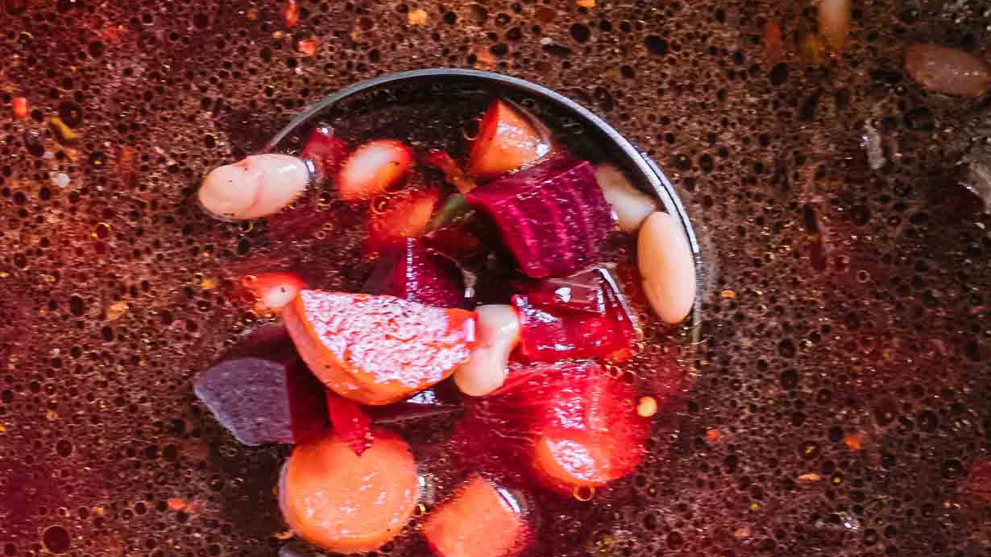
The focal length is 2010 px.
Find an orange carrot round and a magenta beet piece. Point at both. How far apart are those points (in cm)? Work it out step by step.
Orange carrot round: at (349, 492), depth ≈ 34.5 cm
Magenta beet piece: at (548, 214), depth ≈ 33.9 cm
Gap in the image plane ≈ 5.9 cm
Depth gap = 34.5 - 33.9 = 0.6 cm
Distance = √(gap in the image plane² + depth gap²) = √(5.9² + 0.6²) = 5.9 cm
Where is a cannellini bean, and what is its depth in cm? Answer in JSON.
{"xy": [665, 267], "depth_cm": 34.3}
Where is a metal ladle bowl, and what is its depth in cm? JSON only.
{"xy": [474, 103], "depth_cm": 35.2}
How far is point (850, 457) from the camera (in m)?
0.351
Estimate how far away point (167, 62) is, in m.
0.352
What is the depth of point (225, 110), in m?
0.352
